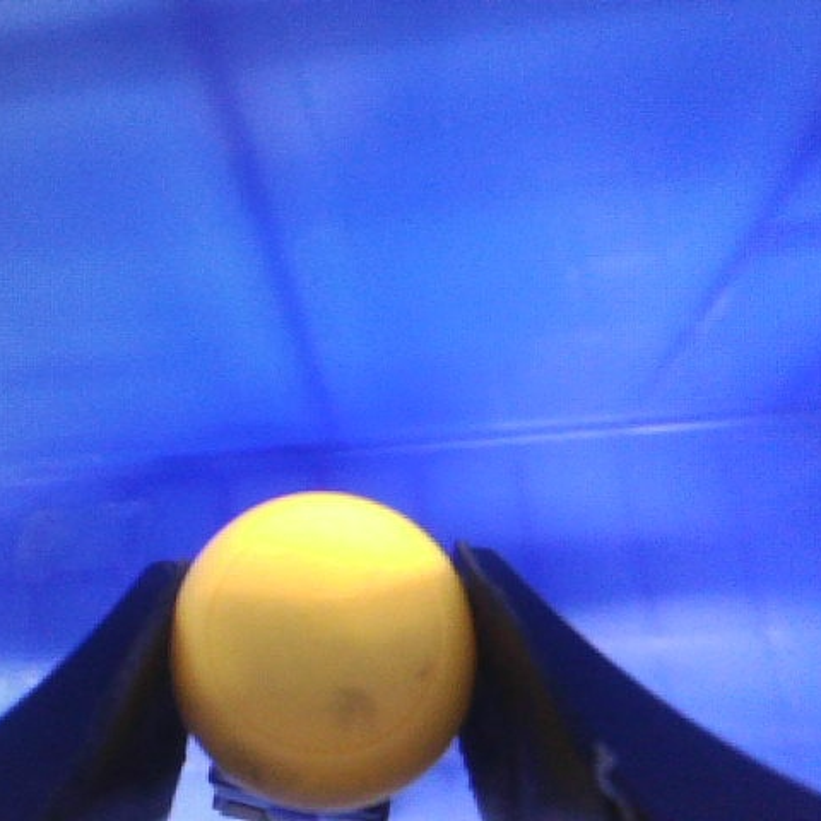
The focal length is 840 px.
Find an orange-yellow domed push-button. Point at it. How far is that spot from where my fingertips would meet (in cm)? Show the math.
Where the fingertips would meet: pixel (327, 622), depth ≈ 11.7 cm
Orange-yellow domed push-button: pixel (324, 640), depth ≈ 9.7 cm
Ahead = object depth − fingertip depth = 9.7 − 11.7 = -2.0 cm
Right of the fingertips ≈ -0.1 cm
Down from the fingertips ≈ -0.3 cm
Total distance = √(ahead² + right² + down²) = √((-2.0)² + (-0.1)² + (-0.3)²) = 2.0 cm
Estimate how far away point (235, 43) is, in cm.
8.4
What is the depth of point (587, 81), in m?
0.09
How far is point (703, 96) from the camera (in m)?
0.10
